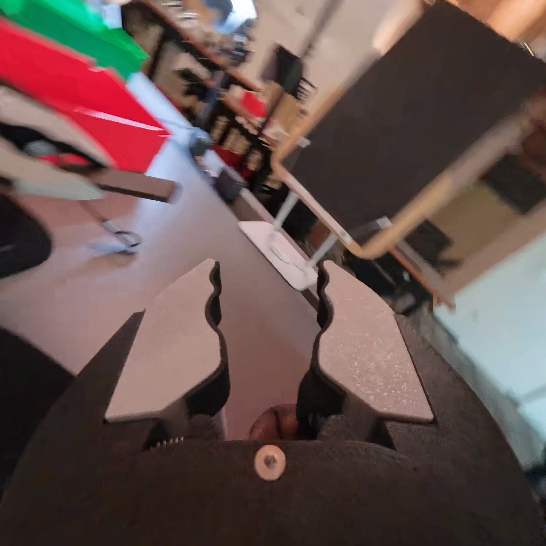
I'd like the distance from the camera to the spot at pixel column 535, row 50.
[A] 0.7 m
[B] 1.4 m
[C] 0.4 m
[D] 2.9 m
D
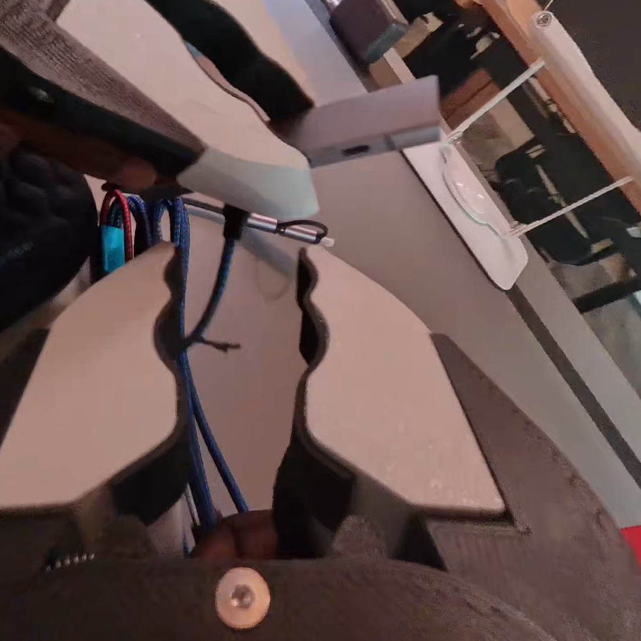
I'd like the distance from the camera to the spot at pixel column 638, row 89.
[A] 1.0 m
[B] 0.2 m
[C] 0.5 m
C
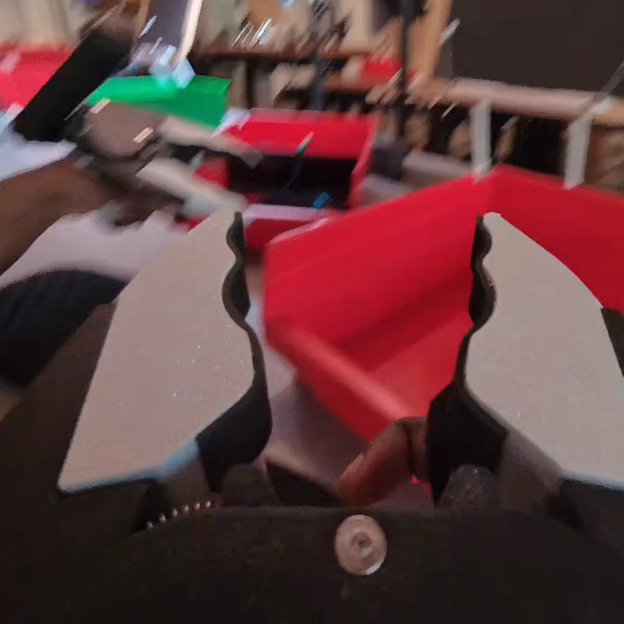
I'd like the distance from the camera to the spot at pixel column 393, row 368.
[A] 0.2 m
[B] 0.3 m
B
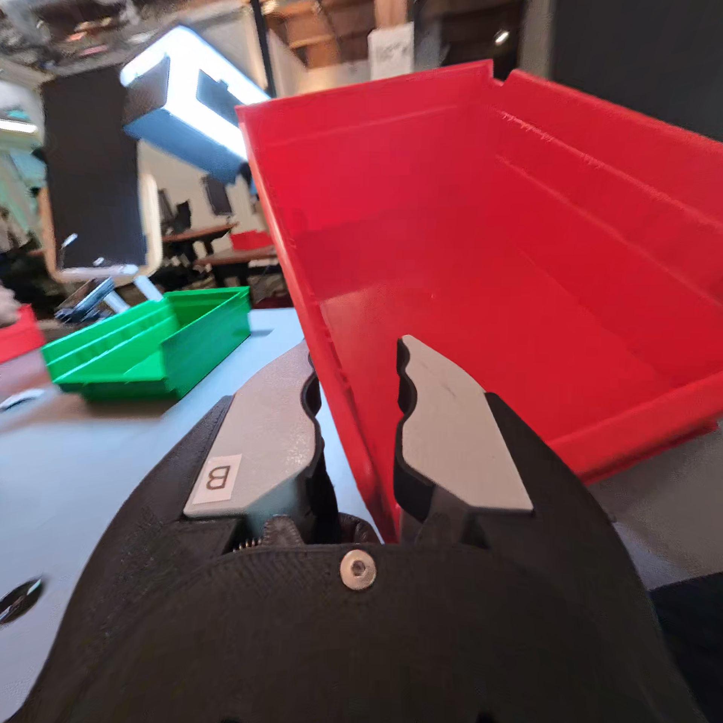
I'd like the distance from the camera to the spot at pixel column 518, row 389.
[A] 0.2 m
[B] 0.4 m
A
